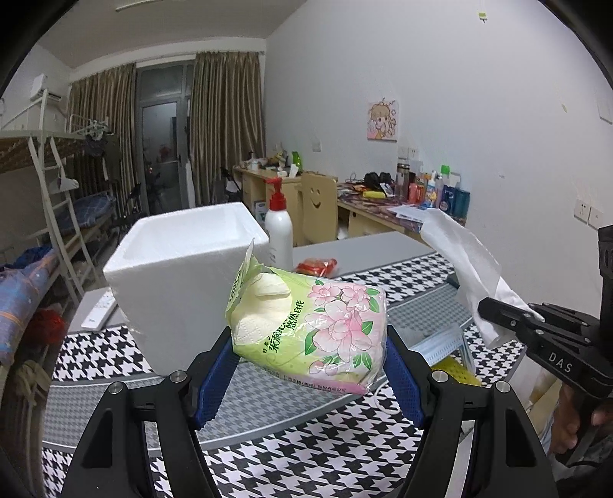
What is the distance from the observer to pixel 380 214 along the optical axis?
0.927 metres

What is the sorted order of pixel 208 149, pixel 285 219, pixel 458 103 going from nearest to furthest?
pixel 285 219, pixel 458 103, pixel 208 149

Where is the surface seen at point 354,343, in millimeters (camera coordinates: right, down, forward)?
(20, 33, 95)

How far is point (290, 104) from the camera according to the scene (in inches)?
95.60

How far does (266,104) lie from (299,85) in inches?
45.65

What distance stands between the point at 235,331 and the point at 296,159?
2.718 metres

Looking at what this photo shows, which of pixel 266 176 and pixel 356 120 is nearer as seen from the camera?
pixel 356 120

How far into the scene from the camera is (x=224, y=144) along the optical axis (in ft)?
10.319

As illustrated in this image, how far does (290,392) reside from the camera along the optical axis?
245 mm

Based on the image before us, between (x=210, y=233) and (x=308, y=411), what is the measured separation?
0.285 metres

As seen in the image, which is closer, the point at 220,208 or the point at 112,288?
the point at 112,288

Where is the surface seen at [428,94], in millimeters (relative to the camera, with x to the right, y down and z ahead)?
(719, -1038, 997)

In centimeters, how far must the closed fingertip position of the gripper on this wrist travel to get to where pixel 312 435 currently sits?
15.3

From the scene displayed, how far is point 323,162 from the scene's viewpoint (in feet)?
7.046

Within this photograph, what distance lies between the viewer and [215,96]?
2.687 meters

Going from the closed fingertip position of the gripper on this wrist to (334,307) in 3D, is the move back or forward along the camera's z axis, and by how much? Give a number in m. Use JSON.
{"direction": "back", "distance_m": 0.026}

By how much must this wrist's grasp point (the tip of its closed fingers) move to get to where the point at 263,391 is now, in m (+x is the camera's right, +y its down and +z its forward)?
(-0.053, 0.110, 0.114)

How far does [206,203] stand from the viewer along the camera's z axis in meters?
3.352

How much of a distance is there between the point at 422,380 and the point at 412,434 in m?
0.197

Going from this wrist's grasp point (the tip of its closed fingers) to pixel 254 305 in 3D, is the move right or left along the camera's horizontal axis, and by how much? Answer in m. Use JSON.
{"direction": "left", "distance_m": 0.024}

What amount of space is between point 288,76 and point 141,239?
3.163 m

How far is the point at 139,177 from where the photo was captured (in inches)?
109.72

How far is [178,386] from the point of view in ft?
0.211

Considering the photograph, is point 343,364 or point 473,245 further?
point 473,245

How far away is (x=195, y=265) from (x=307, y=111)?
8.521 ft

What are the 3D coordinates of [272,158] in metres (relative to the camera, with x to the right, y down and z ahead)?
(-0.463, -1.399, 2.801)

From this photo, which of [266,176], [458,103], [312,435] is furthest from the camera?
[266,176]
